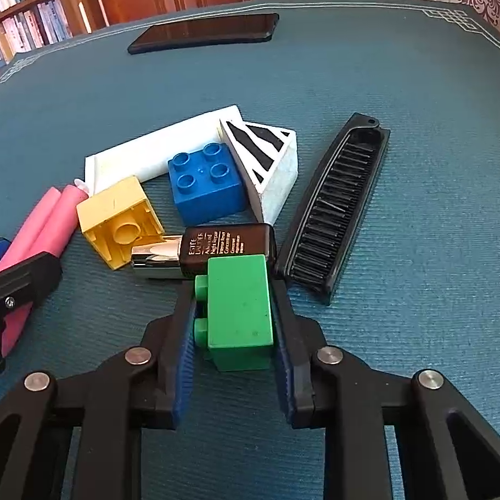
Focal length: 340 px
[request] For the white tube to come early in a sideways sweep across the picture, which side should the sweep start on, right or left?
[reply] left
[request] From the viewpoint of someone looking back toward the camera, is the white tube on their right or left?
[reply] right
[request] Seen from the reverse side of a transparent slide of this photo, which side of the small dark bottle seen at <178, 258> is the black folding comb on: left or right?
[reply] left
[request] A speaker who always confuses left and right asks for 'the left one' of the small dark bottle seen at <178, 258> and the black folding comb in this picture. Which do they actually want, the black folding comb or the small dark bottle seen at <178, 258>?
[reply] the black folding comb
